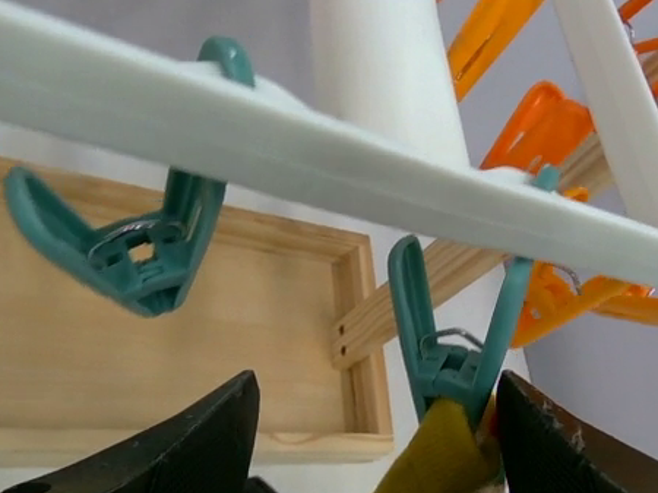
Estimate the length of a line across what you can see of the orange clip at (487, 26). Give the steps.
Real size ≈ 1.8 cm
Endpoints: (471, 14), (508, 43)
Apparent size = √((508 - 471)² + (43 - 14)²) = 47 px
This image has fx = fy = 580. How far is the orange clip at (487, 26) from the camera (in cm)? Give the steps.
Distance from the camera = focal length × real size / apparent size = 580 × 1.8 / 47 = 22.2 cm
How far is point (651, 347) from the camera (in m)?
0.654
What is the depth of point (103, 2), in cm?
52.1
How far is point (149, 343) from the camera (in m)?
0.501
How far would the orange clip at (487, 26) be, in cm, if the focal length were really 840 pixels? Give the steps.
Distance from the camera = focal length × real size / apparent size = 840 × 1.8 / 47 = 32.2 cm
